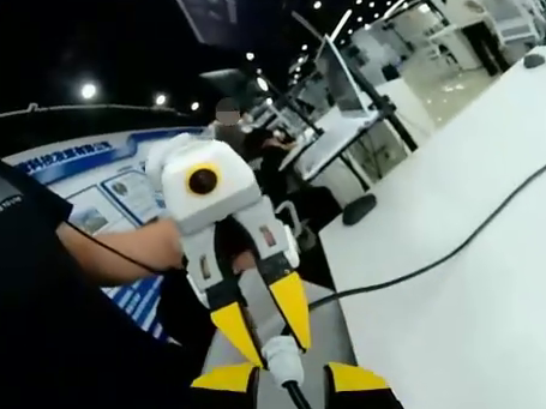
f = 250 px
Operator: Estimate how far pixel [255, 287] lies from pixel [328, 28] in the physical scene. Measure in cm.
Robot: 587.2 centimeters
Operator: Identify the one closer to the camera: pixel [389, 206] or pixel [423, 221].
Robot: pixel [423, 221]
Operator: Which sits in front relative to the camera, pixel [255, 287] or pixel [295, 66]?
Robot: pixel [255, 287]
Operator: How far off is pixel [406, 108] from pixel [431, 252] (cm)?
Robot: 179.4 centimeters
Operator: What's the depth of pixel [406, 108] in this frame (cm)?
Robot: 169.5 centimeters
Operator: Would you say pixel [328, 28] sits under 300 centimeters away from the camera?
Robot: no
